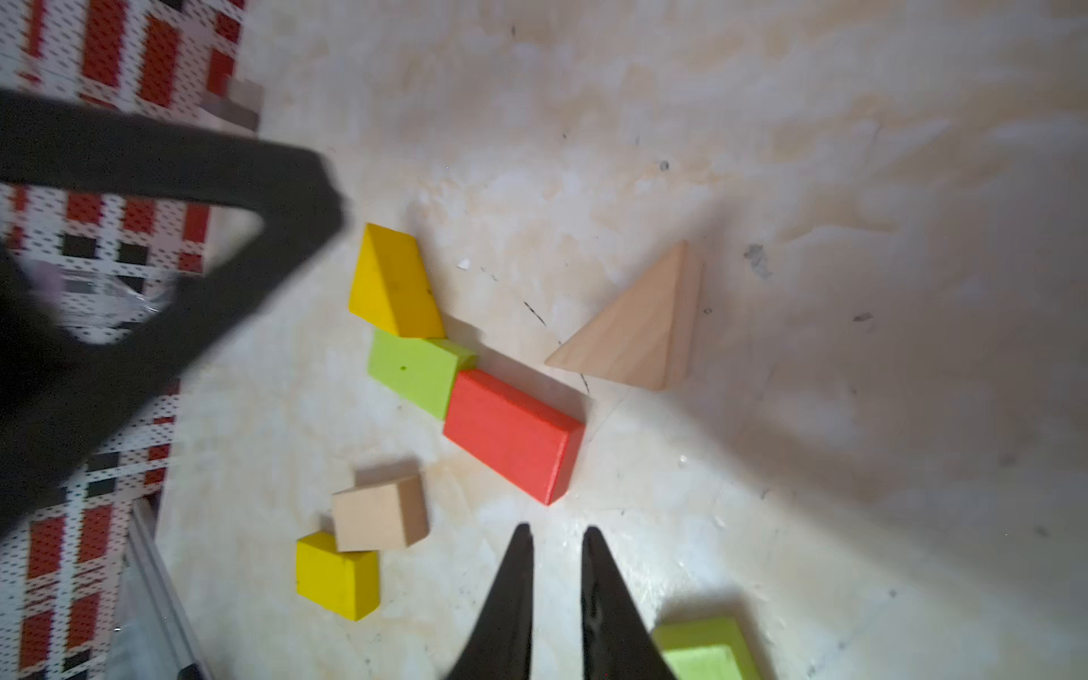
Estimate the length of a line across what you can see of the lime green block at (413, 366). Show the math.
True span ~ 3.2 cm
Edges: (398, 394), (430, 338)
Span in pixels = sqrt((430 - 398)**2 + (394 - 338)**2) = 64 px
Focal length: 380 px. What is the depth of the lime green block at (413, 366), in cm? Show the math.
Depth = focal length * true span / span in pixels = 380 * 3.2 / 64 = 19.0 cm
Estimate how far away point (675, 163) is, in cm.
13.5
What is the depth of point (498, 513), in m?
0.172
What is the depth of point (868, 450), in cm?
10.6
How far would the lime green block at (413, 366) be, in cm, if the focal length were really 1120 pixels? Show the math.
Depth = focal length * true span / span in pixels = 1120 * 3.2 / 64 = 56.0 cm
